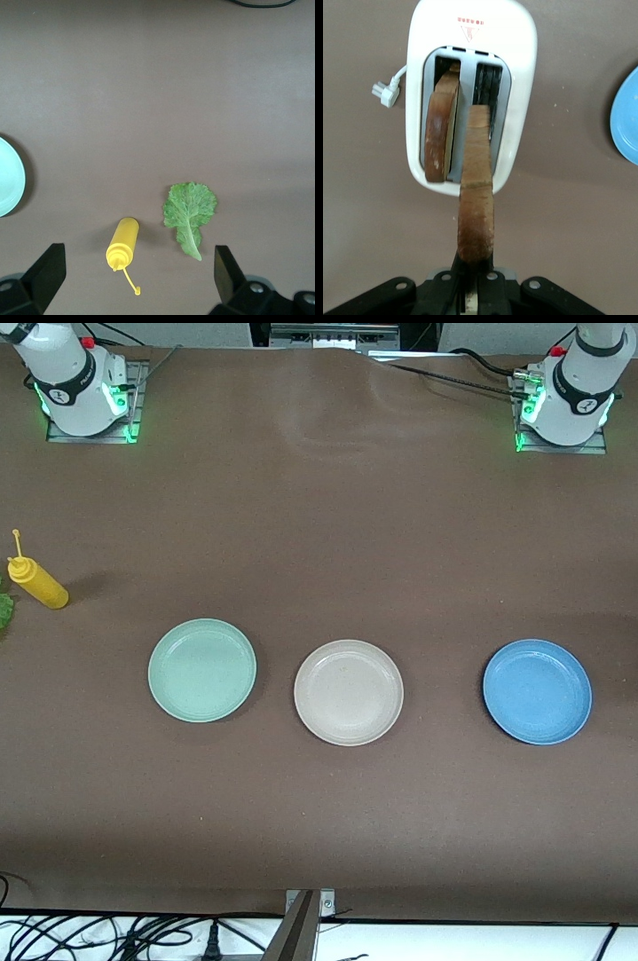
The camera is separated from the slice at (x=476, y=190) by 13 centimeters.
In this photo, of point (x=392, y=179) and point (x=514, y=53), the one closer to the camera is point (x=514, y=53).
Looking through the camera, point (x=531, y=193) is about 49 centimeters away.
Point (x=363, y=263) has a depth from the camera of 63 centimeters.
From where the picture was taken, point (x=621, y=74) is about 38 centimeters away.
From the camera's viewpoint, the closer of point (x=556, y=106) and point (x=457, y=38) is point (x=457, y=38).
